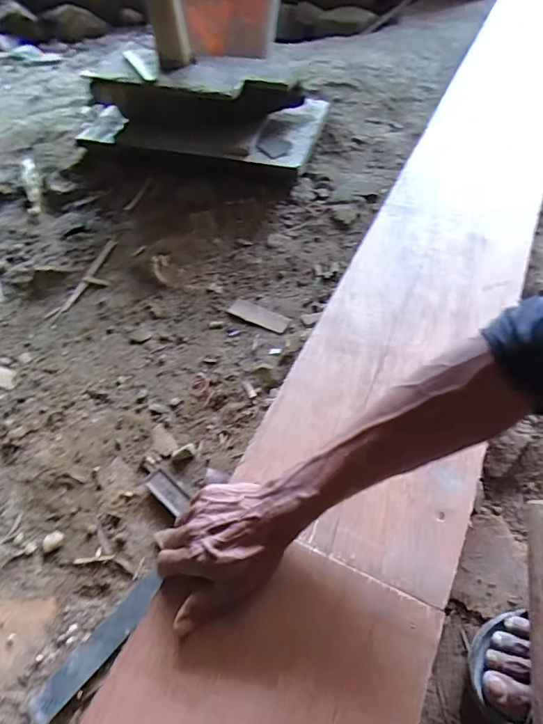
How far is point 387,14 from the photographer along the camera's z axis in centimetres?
145.7

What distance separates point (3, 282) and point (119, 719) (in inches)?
27.69

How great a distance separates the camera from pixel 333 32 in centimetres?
126.1

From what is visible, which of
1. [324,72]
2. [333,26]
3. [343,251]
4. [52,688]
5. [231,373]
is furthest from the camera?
[333,26]

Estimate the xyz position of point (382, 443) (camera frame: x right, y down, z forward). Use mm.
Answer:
(93, 68, 367)

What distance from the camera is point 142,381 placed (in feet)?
2.201

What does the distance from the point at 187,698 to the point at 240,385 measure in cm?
38.6

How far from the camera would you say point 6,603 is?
495mm

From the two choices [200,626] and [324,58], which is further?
[324,58]

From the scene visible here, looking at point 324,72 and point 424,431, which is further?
point 324,72

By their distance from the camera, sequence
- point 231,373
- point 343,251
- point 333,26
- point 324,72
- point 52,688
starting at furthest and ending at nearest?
point 333,26, point 324,72, point 343,251, point 231,373, point 52,688

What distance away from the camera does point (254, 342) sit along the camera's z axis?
69.4 centimetres

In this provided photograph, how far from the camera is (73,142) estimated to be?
94.9 cm

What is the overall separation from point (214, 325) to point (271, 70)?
0.538m

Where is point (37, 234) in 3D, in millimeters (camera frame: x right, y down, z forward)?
(-448, -243, 838)

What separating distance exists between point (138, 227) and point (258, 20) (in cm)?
51.4

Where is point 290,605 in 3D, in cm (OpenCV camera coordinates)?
(1.7, 21.8, 39.3)

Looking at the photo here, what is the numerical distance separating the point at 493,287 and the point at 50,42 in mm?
1701

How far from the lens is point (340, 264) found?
2.540 ft

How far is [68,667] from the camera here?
0.456m

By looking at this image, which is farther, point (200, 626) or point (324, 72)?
point (324, 72)

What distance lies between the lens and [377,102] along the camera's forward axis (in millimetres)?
1035

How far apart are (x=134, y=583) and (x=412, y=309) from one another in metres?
0.488
